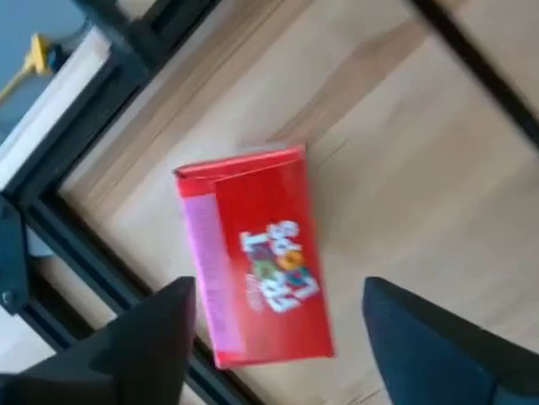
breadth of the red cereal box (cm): 4
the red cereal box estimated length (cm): 7
